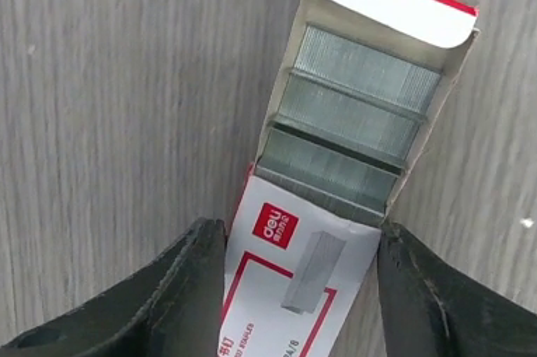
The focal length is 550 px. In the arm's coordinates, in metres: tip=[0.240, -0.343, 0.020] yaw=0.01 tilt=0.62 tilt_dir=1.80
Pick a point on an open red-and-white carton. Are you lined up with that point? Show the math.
Open red-and-white carton: at (292, 318)
Where the gripper would land if lowered vertically: (300, 232)
Error right in the picture: about 0.000 m
Error up in the picture: about -0.020 m
Picture right, in the arm's axes = (cos(yaw), sin(yaw)) = (cos(0.01), sin(0.01)) = (1.000, 0.010)
Picture up, in the arm's axes = (-sin(yaw), cos(yaw)) = (-0.010, 1.000)
Move = error right * picture right + error up * picture up = 0.000 * (1.000, 0.010) + (-0.020) * (-0.010, 1.000) = (0.000, -0.020) m
Goal = tip + move = (0.240, -0.343) + (0.000, -0.020) = (0.240, -0.363) m
Distance to move = sqrt(0.000^2 + (-0.020)^2) = 0.02000 m
Lined up (within 0.02 m)? 0.02000 >= 0.02, so no
